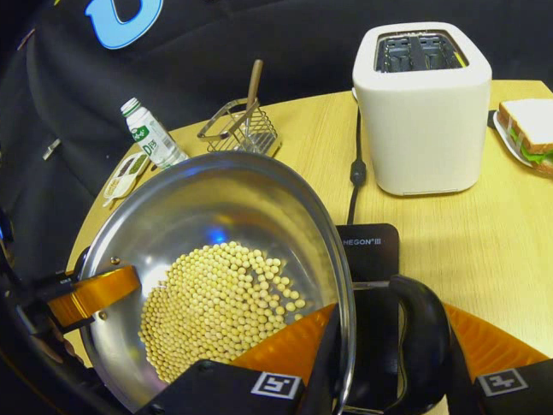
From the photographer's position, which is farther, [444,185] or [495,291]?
[444,185]

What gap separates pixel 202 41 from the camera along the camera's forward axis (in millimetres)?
609

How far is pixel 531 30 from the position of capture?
30.9 cm

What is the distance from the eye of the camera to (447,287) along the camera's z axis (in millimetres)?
212

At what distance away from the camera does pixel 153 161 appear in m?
0.53

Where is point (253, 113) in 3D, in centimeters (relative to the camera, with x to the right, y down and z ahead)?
(-4.6, -16.7, 42.5)

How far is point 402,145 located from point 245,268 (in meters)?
0.19

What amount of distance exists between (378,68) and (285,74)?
1.696ft

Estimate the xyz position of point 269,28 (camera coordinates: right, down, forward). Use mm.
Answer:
(-67, -478, 547)

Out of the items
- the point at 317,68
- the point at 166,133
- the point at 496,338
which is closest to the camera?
the point at 496,338

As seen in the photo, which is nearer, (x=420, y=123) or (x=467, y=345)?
(x=467, y=345)

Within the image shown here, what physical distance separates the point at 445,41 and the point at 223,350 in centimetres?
42.4

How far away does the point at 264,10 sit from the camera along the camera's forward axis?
1.655 ft

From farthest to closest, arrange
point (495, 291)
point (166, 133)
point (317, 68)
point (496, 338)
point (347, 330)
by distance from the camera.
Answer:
point (317, 68), point (166, 133), point (495, 291), point (347, 330), point (496, 338)

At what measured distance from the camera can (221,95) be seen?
74.7 cm

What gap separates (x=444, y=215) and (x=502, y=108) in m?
0.20

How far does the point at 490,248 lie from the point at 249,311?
0.772 ft

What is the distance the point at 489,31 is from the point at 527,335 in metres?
0.71

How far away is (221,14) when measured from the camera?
52.8cm

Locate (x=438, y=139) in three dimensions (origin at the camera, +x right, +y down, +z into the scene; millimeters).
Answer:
(138, -69, 204)

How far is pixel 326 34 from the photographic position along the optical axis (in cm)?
52.9

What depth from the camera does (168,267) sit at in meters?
0.27

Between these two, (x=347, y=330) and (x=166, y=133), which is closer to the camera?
(x=347, y=330)
